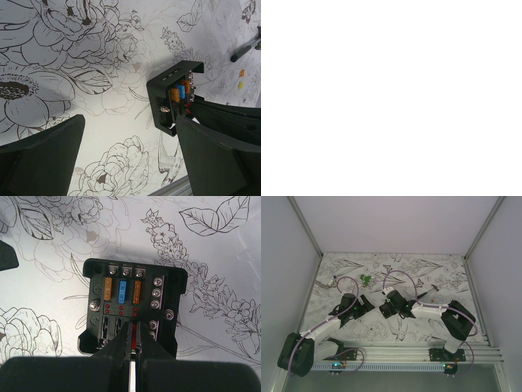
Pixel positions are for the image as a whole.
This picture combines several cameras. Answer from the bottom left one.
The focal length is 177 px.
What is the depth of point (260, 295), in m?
0.174
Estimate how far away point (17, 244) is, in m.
0.185
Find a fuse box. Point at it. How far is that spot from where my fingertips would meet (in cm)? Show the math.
Where the fingertips would meet: pixel (129, 326), depth ~ 14.9 cm
Fuse box: pixel (135, 292), depth ~ 15.2 cm
Forward = object depth - fingertip depth = 15.2 - 14.9 = 0.3 cm
Right of the fingertips ~ 0.5 cm
Down from the fingertips ~ -2.8 cm
Total distance = sqrt(forward**2 + right**2 + down**2) = sqrt(0.3**2 + 0.5**2 + (-2.8)**2) = 2.9 cm
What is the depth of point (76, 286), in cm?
18.6
